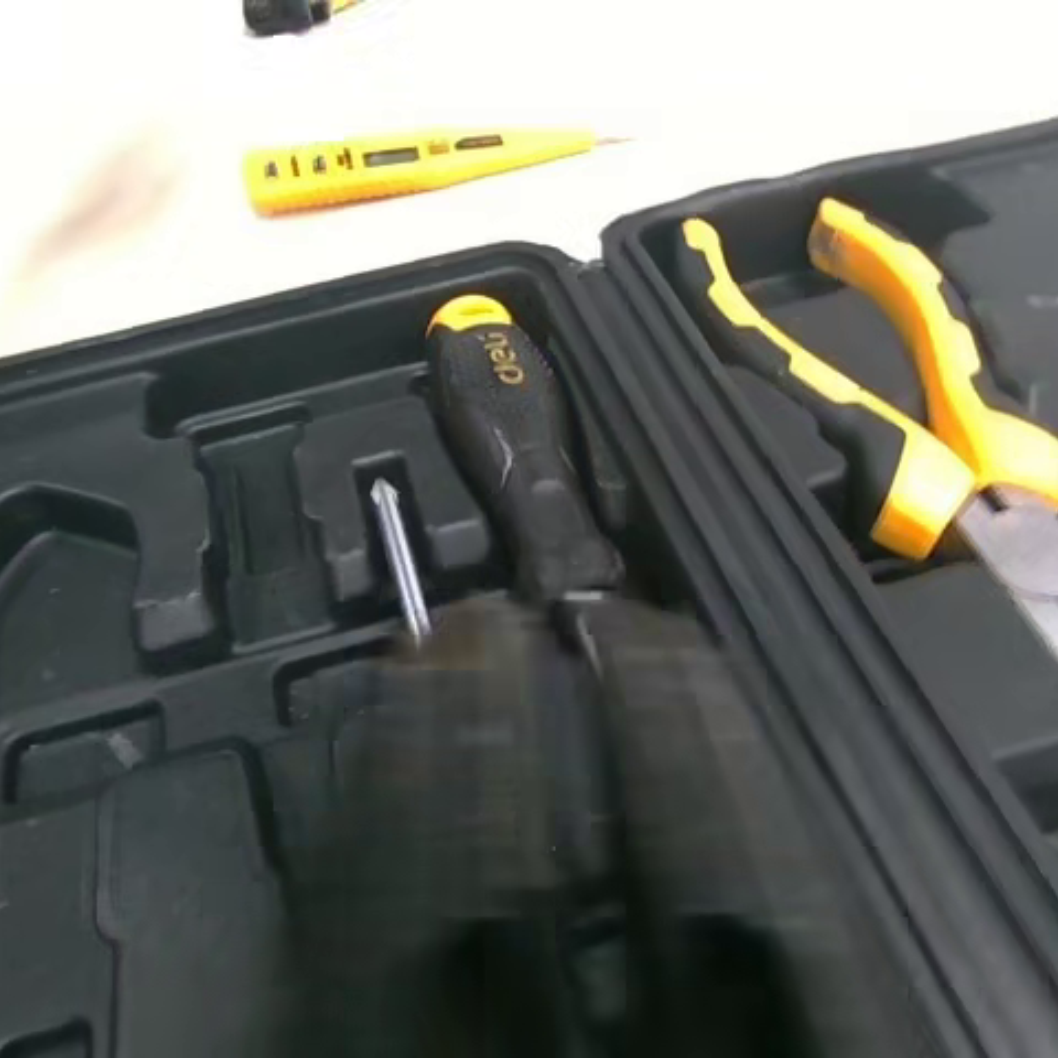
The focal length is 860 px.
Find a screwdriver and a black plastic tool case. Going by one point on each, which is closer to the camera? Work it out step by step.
Screwdriver: pixel (384, 166), depth ≈ 26.1 cm
Black plastic tool case: pixel (91, 611), depth ≈ 16.4 cm
Comparison: 16.4 < 26.1
Closer to the camera: black plastic tool case
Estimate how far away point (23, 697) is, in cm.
15.3
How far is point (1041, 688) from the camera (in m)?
0.129
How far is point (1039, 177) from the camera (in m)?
0.202
